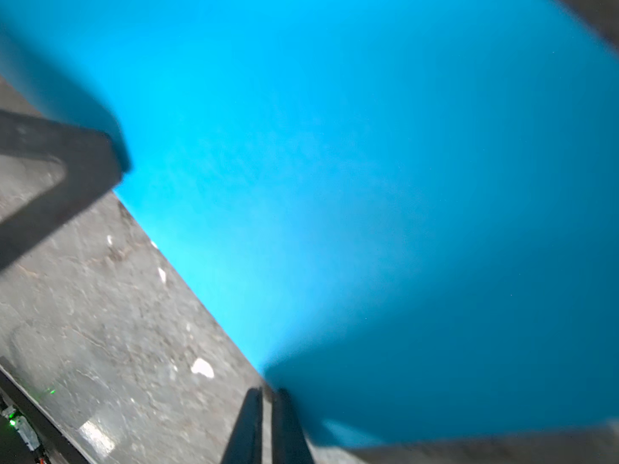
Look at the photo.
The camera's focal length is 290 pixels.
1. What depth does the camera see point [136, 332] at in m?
Roughly 0.120 m.
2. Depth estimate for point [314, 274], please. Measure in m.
Close to 0.072 m.
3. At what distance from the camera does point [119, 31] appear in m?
Its depth is about 0.063 m.
